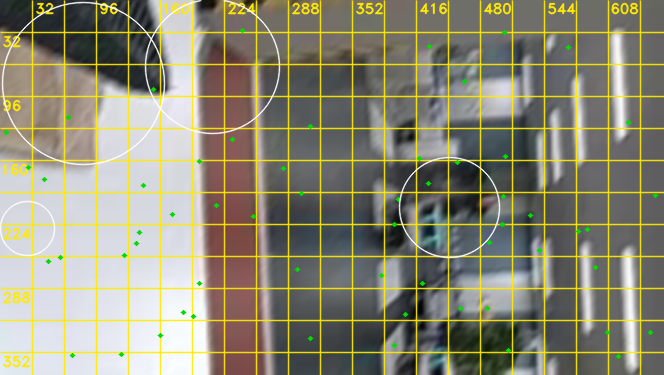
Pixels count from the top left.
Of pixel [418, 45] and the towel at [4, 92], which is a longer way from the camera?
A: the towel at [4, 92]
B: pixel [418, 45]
B
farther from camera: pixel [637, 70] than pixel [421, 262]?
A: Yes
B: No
B
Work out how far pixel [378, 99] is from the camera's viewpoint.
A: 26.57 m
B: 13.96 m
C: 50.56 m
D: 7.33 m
D
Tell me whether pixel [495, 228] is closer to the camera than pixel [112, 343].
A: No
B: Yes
A
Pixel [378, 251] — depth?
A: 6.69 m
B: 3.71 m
A
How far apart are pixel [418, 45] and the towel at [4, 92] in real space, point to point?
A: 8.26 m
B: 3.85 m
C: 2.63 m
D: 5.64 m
C
